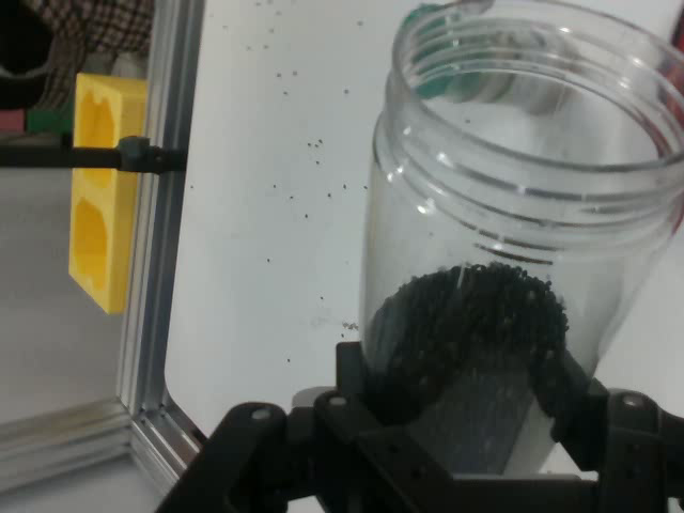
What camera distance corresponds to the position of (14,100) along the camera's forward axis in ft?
4.203

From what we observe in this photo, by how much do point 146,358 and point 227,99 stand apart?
443 millimetres

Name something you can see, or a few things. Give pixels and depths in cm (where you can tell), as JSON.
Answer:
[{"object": "jar", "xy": [513, 257]}, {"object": "yellow block", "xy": [102, 203], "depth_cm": 87.3}]

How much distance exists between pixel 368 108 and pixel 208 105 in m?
0.217

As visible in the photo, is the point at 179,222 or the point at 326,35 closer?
the point at 326,35

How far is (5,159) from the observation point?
0.605 m

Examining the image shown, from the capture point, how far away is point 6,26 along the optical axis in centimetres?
105.7

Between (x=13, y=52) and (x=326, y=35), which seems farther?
(x=13, y=52)

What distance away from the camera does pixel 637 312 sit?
0.329 metres

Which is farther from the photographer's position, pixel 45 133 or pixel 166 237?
pixel 45 133

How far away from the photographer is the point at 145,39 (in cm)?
131.4

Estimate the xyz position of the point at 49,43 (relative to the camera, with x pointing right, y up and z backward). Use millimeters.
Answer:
(-505, 369, -1127)

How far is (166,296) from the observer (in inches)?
34.24

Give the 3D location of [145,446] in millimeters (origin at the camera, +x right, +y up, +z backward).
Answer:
(-266, -258, -883)

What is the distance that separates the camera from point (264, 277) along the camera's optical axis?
57.5cm

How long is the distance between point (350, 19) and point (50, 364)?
2.814 ft

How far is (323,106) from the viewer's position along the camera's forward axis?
495mm

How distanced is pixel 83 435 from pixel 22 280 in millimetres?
604
